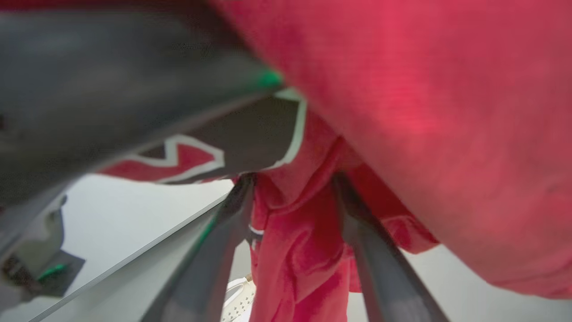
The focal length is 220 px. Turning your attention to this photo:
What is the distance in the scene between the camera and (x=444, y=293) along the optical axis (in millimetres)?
495

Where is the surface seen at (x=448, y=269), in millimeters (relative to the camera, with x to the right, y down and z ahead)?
(412, 275, 541)

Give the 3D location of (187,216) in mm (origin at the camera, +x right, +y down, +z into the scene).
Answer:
(-272, 155, 607)

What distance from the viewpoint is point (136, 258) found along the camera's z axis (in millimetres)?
586

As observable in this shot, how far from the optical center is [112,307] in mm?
489

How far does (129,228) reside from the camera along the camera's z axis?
1.627 feet

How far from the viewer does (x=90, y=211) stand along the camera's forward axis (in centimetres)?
47.0

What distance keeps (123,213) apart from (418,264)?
724mm

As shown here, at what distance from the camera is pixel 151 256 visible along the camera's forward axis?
59.4 centimetres

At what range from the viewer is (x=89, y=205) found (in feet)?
1.540

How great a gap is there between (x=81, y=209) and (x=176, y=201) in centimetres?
19.5

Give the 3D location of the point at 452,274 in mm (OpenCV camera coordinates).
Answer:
(414, 283, 528)

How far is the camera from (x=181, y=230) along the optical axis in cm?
66.3

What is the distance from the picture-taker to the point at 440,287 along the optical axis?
0.508m
